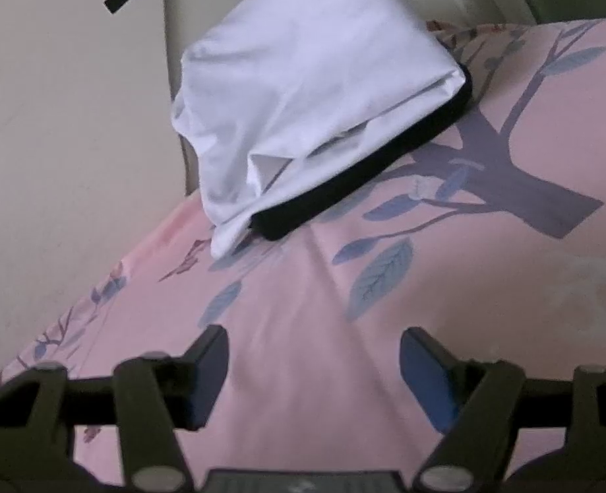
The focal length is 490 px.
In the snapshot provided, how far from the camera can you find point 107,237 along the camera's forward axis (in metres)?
0.548

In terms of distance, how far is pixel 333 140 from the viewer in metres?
0.282

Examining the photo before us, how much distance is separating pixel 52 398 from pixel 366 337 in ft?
0.465

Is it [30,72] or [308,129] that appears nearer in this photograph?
[308,129]

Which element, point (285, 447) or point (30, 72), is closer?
point (285, 447)

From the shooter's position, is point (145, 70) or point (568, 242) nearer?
point (568, 242)

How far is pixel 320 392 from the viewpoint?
0.189m

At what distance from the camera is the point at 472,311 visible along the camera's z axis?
0.562ft

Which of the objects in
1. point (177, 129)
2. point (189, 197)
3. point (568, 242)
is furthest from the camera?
point (189, 197)

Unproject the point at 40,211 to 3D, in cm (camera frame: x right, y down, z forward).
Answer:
(-31.3, -3.9, 52.2)

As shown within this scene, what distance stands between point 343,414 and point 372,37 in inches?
7.63

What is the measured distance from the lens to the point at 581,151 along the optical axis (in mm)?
193

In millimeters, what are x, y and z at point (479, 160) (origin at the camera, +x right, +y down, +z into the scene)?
(93, -44, 242)

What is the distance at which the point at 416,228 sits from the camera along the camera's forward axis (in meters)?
0.234

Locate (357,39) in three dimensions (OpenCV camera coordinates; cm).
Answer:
(3.1, -11.7, 25.8)

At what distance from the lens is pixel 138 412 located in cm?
7.4

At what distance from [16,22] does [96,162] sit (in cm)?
19.6

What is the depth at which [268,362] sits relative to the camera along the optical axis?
22.7cm

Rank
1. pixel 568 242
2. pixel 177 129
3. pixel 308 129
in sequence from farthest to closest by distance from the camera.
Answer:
pixel 177 129 > pixel 308 129 > pixel 568 242

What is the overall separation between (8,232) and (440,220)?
0.519 metres

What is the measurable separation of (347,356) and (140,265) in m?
0.404

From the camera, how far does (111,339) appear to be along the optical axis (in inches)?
16.22

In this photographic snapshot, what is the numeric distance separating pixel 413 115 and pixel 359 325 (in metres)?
0.115
